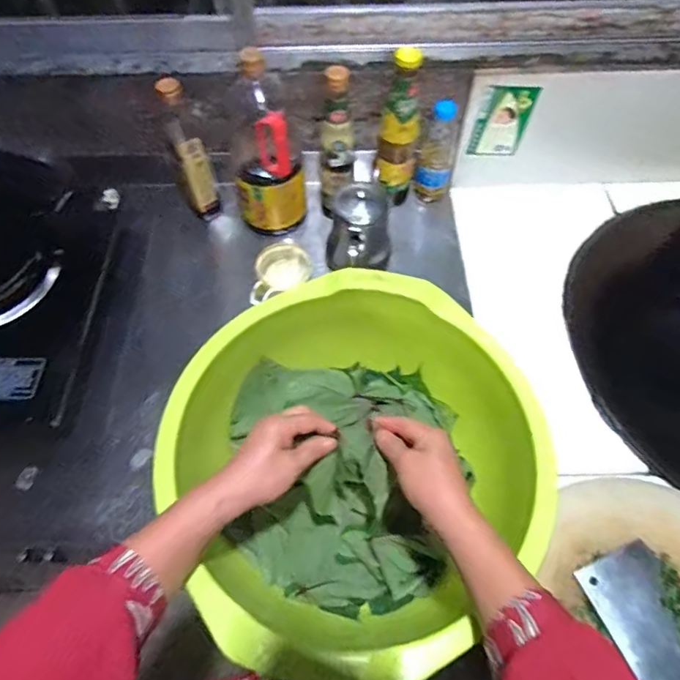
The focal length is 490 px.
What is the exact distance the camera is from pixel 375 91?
823mm

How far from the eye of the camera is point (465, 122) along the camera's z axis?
0.833 m

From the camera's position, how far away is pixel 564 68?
0.792 m

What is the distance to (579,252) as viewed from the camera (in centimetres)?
85.9

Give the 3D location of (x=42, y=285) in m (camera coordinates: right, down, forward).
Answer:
(-0.444, -0.080, 0.723)

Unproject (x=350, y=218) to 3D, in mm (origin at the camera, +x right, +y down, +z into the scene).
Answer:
(16, -181, 726)

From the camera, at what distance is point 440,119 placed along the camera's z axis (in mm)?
795

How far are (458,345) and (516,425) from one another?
116 mm

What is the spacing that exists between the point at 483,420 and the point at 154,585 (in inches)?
15.67

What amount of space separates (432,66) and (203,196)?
436mm

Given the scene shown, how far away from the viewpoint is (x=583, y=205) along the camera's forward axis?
924mm

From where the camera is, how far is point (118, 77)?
2.536ft

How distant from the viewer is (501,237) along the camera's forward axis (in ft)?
2.955

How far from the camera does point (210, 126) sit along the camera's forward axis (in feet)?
2.800

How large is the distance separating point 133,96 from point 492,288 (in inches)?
26.62

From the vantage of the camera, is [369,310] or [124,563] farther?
[369,310]

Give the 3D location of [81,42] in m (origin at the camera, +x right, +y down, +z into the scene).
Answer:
(-0.398, -0.457, 0.747)

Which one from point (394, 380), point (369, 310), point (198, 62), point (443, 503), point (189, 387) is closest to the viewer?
point (443, 503)

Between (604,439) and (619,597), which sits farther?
(604,439)

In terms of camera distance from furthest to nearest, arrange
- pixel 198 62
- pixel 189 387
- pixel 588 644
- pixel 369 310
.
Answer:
pixel 198 62
pixel 369 310
pixel 189 387
pixel 588 644

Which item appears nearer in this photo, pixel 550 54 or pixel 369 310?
pixel 369 310

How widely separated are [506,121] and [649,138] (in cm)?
28.4

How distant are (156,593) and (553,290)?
2.385 feet
